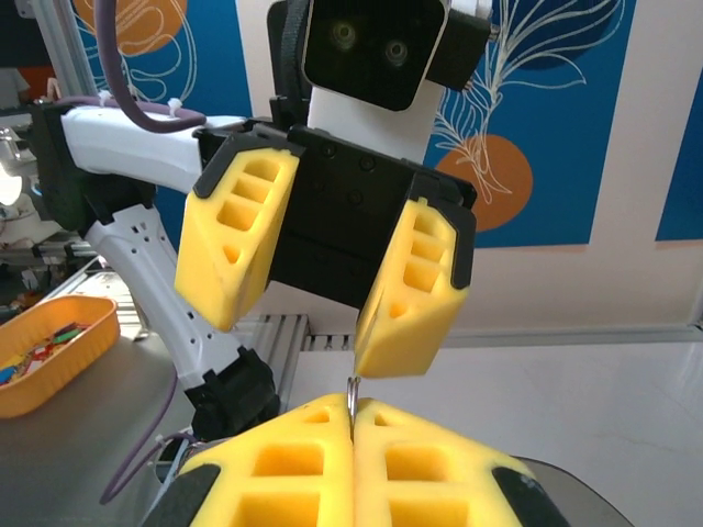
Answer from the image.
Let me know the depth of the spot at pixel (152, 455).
~54.0 centimeters

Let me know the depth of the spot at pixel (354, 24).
~13.8 centimeters

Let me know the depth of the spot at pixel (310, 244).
~18.1 centimeters

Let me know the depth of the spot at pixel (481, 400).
~60.1 centimeters

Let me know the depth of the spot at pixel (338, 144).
~16.1 centimeters

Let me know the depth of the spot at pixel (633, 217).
~70.3 centimeters

